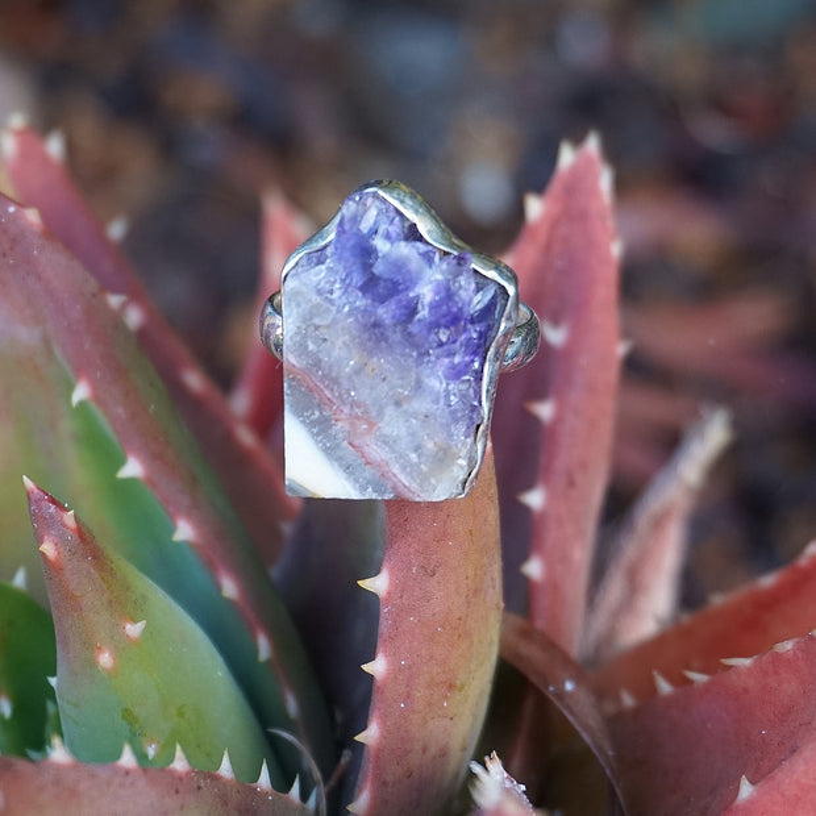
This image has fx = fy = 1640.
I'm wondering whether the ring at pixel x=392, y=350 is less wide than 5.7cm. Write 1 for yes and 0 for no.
1

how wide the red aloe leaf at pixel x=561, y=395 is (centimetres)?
1.1cm

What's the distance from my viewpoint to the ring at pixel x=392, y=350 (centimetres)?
12.2cm

